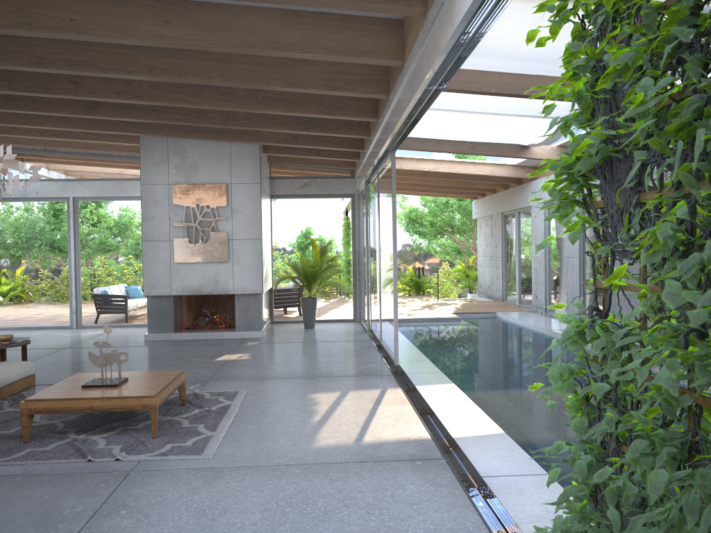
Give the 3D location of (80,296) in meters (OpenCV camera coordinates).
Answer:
(-5.64, 0.62, 12.60)

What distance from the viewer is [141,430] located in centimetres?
509

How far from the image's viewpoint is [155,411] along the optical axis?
4.84 meters

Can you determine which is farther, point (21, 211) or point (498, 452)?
point (21, 211)

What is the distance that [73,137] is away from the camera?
10910 mm

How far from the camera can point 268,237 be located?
1203 cm

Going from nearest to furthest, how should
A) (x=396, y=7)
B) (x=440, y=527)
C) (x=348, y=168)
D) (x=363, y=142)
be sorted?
(x=440, y=527) → (x=396, y=7) → (x=363, y=142) → (x=348, y=168)

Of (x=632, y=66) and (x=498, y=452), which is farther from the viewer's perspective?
(x=498, y=452)

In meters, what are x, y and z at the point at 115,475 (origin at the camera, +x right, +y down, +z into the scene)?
(-1.60, 1.39, 4.10)

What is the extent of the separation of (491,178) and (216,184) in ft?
25.3

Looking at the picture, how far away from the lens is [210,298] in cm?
1271

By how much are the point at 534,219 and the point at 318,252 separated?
221 inches

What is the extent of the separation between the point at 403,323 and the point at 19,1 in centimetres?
930

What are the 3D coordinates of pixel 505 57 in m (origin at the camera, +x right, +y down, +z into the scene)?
(1.58, -2.21, 6.49)

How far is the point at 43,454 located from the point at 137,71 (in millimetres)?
3943

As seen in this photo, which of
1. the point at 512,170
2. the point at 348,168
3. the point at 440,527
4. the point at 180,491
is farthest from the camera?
the point at 512,170

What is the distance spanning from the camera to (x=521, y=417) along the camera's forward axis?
18.2ft

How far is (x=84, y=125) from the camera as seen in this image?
9869mm

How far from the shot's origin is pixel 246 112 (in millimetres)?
8859

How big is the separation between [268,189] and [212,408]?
279 inches

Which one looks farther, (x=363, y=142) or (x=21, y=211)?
(x=21, y=211)

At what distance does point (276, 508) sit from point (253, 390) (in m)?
3.13

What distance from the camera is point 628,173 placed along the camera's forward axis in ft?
5.11
